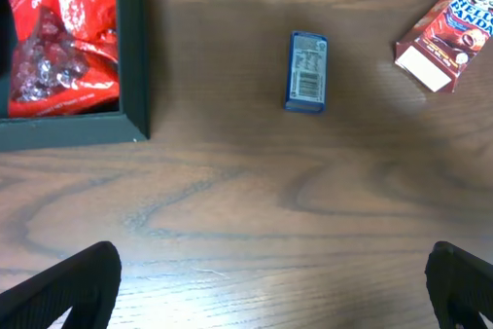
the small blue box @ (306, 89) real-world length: 8.0 cm
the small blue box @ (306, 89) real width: 3.7 cm
